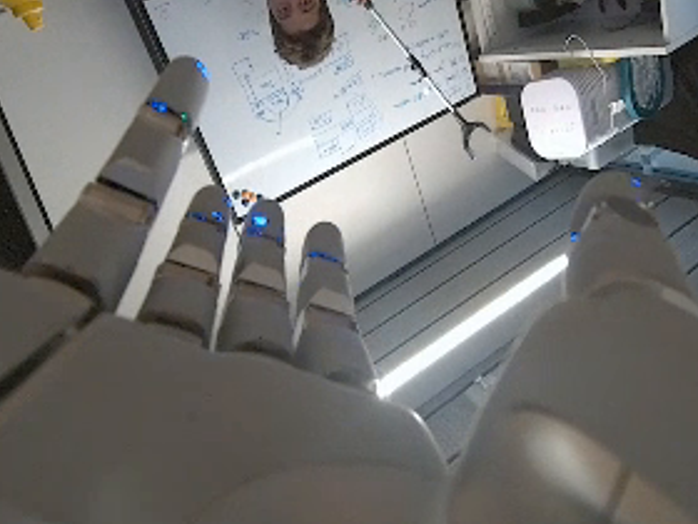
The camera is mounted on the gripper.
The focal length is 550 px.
<question>How much distance separates the camera from the spot at 437,180?</question>
<answer>8.1 feet</answer>
<question>How much distance separates the camera from the spot at 519,163?</question>
<answer>8.1 feet</answer>
<question>How much distance separates the camera from the spot at 484,213?</question>
<answer>8.7 feet</answer>
<question>How much distance separates the camera from the spot at 607,140?</question>
<answer>7.0 feet</answer>
<question>How much distance separates the camera from the spot at 387,343?</question>
<answer>7.2 feet</answer>
<question>How much distance separates the camera from the spot at 439,96?</question>
<answer>7.1 feet</answer>
